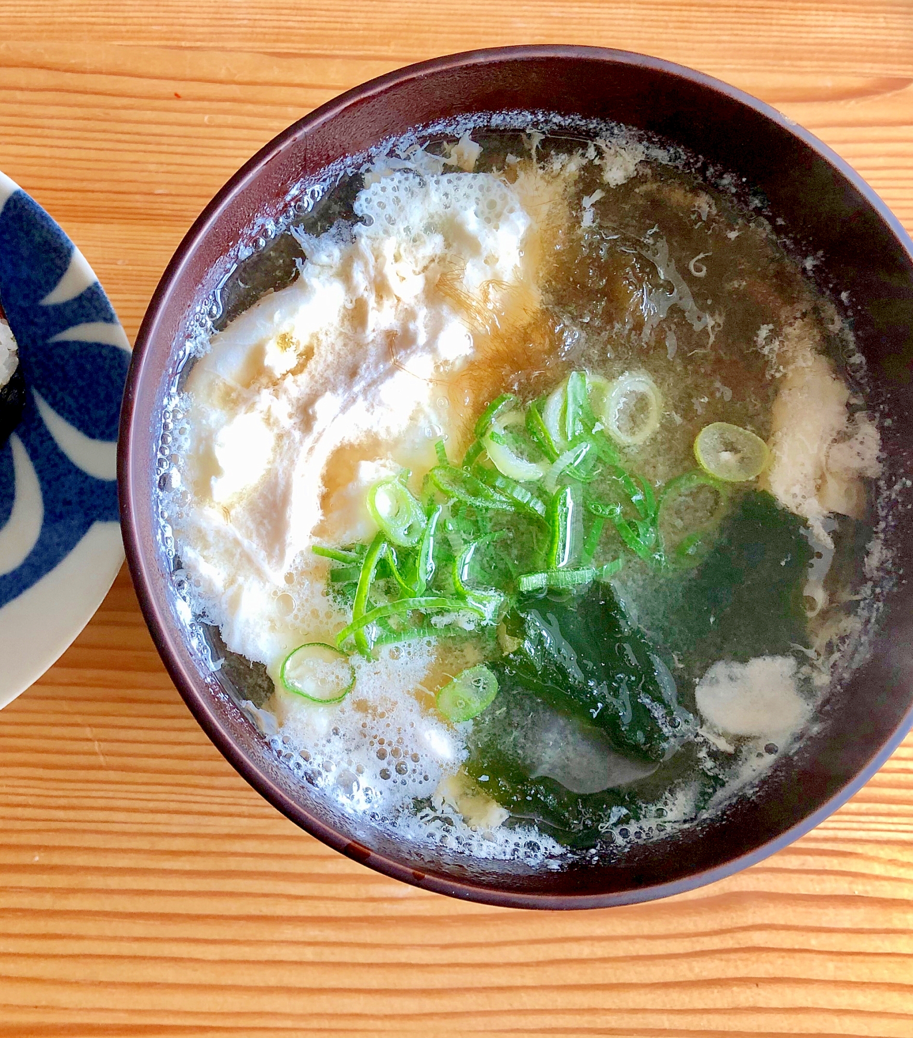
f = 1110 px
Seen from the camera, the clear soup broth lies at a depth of 15 cm.
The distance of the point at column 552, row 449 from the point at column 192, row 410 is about 5 cm.
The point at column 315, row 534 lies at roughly 15 cm from the camera.
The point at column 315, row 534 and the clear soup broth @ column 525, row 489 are 3 cm apart.
